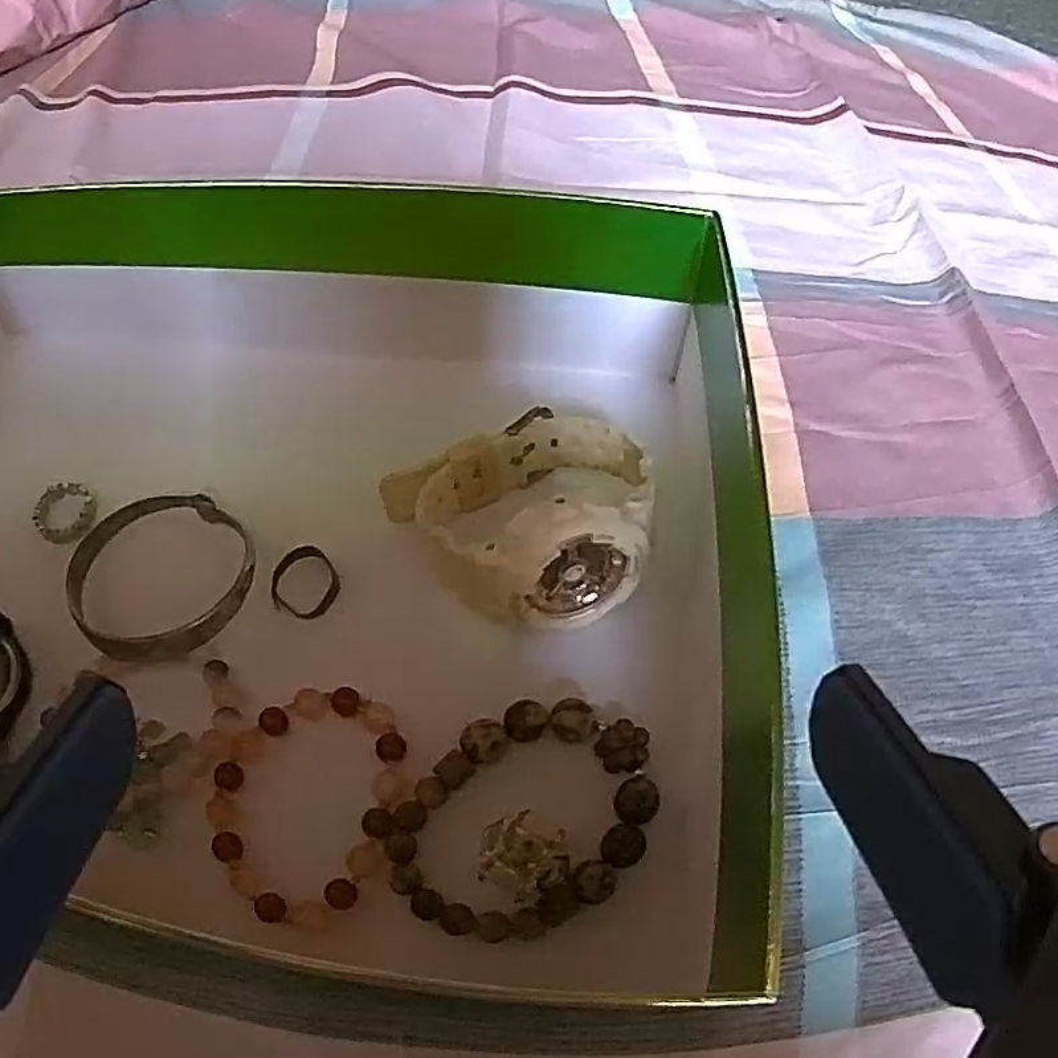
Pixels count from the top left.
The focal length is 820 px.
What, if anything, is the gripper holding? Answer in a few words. Nothing, it's empty
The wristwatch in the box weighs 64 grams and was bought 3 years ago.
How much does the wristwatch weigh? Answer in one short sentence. The wristwatch weighs 64 grams.
Before I do anything, I need to know how wide the cream watch at (536, 532) is. About 2.3 inches across.
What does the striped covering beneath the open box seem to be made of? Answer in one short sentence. It seems to be made of woven fabric.
How far from the cream watch at (536, 532) is the shallow green-walled box at (331, 228)? 4.6 inches
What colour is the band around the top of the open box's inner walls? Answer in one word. Green
